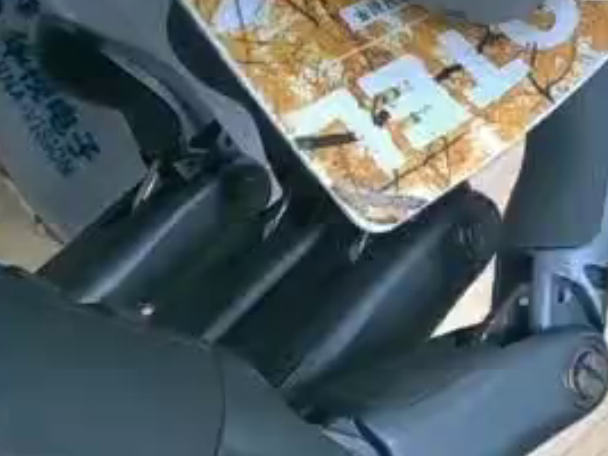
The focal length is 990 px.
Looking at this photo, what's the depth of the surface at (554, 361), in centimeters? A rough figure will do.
13
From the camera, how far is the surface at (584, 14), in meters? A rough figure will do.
0.13
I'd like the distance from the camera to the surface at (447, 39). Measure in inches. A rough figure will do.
5
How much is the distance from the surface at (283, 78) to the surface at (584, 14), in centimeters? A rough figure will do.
4
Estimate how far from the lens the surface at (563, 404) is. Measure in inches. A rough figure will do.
5
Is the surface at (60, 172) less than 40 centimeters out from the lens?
Yes
